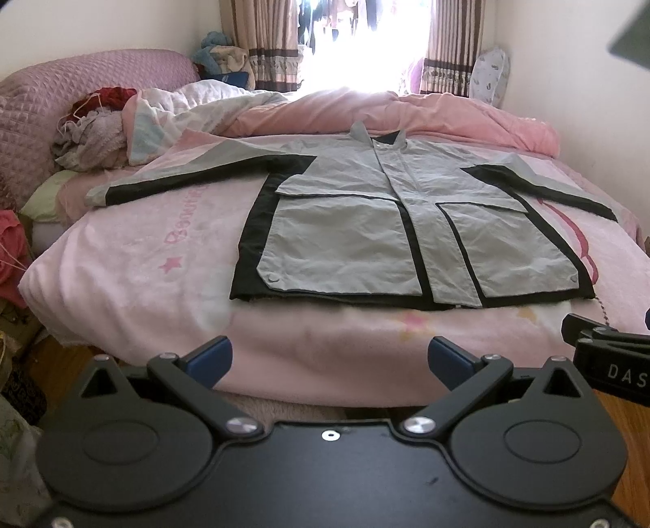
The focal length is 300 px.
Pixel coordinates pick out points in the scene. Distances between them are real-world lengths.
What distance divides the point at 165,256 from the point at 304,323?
23.7cm

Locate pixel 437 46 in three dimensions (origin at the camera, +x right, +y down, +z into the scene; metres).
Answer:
(0.915, -1.889, 1.934)

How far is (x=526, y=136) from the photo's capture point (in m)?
0.89

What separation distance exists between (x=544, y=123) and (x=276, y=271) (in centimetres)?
119.3

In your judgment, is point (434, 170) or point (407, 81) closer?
point (434, 170)

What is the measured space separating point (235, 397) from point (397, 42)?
11.013 ft

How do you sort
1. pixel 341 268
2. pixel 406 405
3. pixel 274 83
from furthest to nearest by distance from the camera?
1. pixel 274 83
2. pixel 341 268
3. pixel 406 405

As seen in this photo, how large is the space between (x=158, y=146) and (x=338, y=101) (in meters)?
0.61

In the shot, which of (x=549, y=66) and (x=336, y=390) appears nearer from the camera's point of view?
(x=336, y=390)

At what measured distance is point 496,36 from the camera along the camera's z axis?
5.716ft

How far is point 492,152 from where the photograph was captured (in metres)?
0.75

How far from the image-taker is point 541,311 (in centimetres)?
27.8

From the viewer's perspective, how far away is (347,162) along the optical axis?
63.2 centimetres

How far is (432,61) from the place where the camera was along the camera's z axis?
2024 mm

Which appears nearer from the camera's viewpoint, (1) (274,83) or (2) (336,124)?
(2) (336,124)

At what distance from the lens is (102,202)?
0.51m

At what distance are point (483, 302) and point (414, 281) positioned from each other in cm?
8.3

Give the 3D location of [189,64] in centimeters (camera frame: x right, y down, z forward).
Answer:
(-105.3, -151.1, 168.0)

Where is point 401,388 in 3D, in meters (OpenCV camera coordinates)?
(0.069, 0.120, 0.272)

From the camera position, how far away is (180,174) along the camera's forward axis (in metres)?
0.59

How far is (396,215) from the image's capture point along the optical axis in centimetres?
43.1

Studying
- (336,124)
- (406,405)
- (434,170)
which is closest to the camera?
(406,405)

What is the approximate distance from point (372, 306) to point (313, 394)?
4.22 inches
